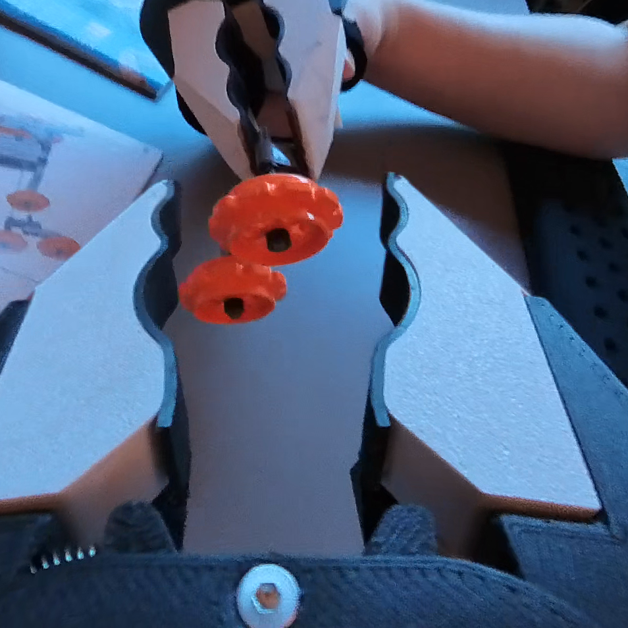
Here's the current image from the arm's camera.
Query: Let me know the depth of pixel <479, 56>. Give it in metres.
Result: 0.331
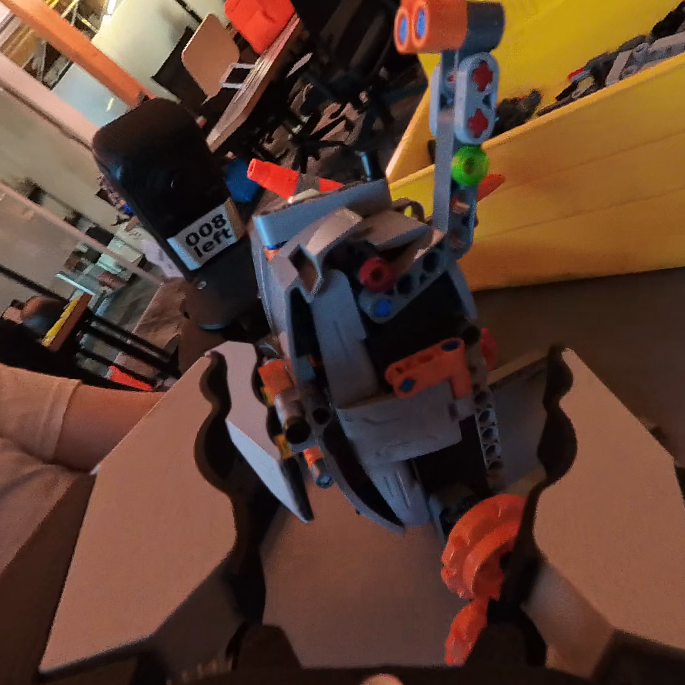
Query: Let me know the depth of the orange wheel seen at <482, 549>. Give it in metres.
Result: 0.121
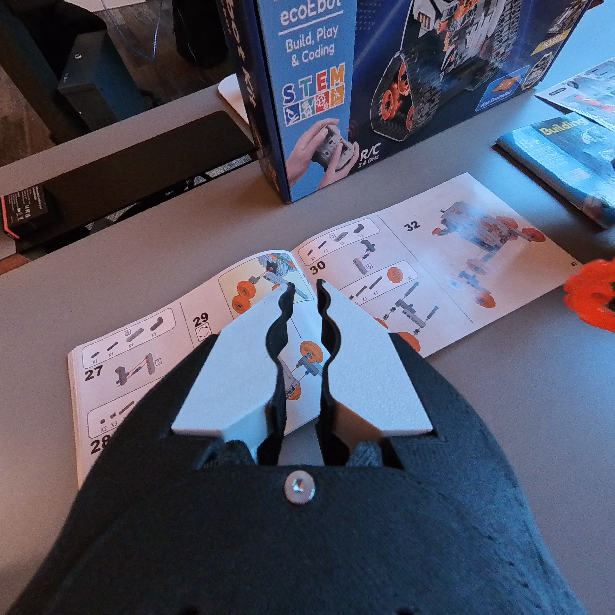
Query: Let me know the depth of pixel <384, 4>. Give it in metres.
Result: 0.153
